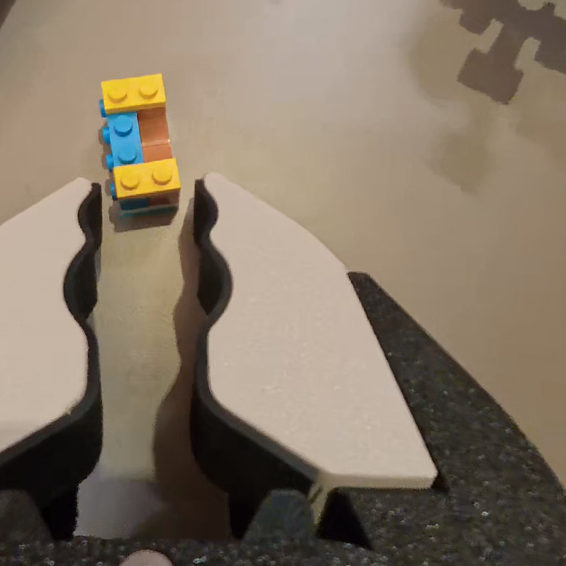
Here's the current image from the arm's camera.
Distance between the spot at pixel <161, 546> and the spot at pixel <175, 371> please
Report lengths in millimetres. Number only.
87
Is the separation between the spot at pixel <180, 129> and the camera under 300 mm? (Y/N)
Y
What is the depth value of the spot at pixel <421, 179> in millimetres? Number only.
164
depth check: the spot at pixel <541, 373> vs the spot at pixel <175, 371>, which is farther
spot at pixel <541, 373>
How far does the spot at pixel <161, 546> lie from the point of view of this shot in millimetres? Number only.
55
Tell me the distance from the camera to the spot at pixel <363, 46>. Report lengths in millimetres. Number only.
166
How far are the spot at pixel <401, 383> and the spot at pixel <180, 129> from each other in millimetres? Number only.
100
